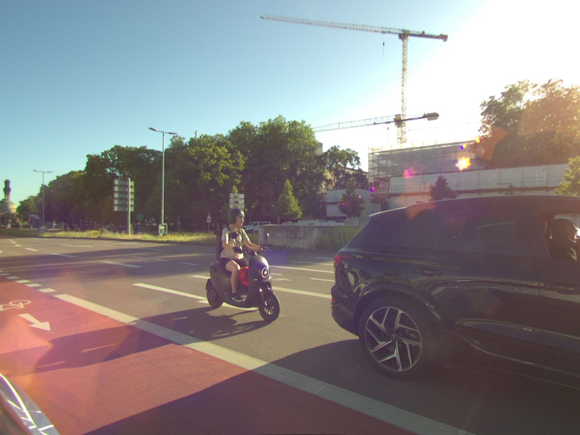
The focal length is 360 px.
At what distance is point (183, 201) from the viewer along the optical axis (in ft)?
201

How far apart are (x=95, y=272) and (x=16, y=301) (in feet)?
13.8

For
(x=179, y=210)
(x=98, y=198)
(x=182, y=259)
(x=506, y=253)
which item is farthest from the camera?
(x=98, y=198)

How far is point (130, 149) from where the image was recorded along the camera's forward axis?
75.7 meters

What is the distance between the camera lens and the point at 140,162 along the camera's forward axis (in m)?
78.0

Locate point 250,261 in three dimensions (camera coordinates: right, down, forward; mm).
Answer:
(-589, 645, 5432)

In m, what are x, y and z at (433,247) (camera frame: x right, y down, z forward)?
(1.31, 0.27, 3.25)

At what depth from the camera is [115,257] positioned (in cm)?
1602

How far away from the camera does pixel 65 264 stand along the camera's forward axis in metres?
13.7

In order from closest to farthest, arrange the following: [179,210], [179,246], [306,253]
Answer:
[306,253], [179,246], [179,210]

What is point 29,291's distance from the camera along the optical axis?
8.27m

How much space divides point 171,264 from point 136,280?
3411 mm

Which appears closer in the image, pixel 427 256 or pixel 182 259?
pixel 427 256

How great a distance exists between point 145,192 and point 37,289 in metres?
71.0

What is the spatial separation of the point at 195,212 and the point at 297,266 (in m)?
66.6

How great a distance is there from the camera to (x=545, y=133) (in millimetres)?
48957

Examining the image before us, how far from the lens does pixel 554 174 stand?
4043cm

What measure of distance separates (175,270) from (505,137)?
57.3m

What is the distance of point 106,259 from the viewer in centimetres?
1529

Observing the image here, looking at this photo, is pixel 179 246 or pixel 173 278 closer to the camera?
pixel 173 278

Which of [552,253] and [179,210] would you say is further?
[179,210]

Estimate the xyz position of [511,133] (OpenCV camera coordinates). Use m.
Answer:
(31.29, -11.59, 50.02)

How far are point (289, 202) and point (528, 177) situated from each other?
28.7m
